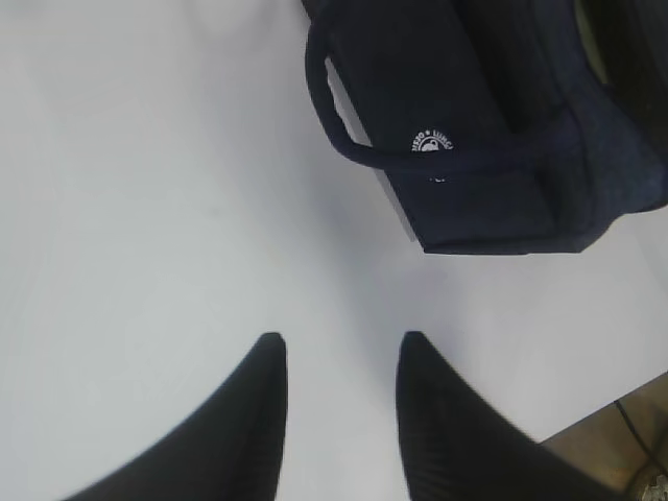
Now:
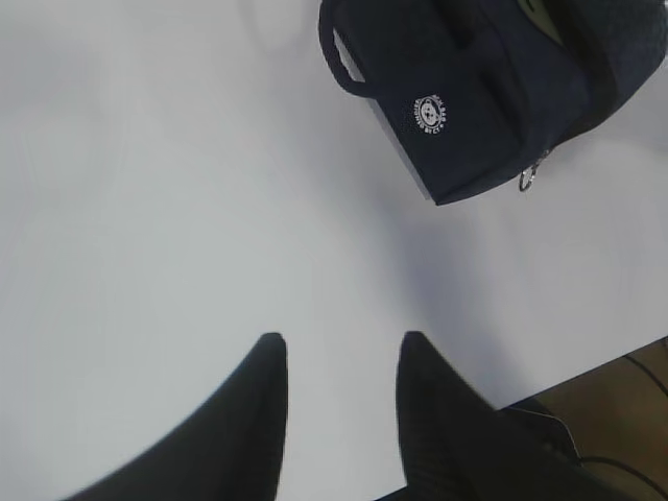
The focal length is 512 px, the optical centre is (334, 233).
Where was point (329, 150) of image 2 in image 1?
[297, 181]
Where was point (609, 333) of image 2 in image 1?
[586, 390]
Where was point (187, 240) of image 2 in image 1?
[104, 306]
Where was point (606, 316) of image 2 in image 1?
[586, 373]
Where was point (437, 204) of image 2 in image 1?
[426, 251]
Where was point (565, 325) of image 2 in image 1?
[545, 384]
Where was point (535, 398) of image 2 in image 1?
hidden
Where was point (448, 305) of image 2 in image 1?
hidden
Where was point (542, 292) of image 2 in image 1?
[526, 350]
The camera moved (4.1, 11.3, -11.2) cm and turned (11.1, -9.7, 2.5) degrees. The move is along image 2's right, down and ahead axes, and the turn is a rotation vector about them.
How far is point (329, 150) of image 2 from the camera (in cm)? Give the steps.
Same point in image 1: (297, 181)
Lens distortion: small
Without the rotation = (297, 181) rotated by (-11.1, 9.7, -2.5) degrees = (384, 280)
Parallax in y = 280 - 150 = 130 px
Pixels from centre = 280 - 233 = 47 px
Depth = (focal length * move down - pixels from centre * move ahead) / parallax = (512 * 11.3 - 47 * (-11.2)) / 130 = (5785.6 - (-526.4)) / 130 = 6312 / 130 = 48.6 cm
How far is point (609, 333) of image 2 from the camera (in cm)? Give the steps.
Same point in image 1: (586, 390)
Lens distortion: small
Without the rotation = (586, 390) rotated by (-11.1, 9.7, -2.5) degrees = (745, 517)
Parallax in y = 517 - 333 = 184 px
Pixels from centre = 517 - 233 = 284 px
Depth = (focal length * move down - pixels from centre * move ahead) / parallax = (512 * 11.3 - 284 * (-11.2)) / 184 = (5785.6 - (-3180.8)) / 184 = 8966.4 / 184 = 48.7 cm
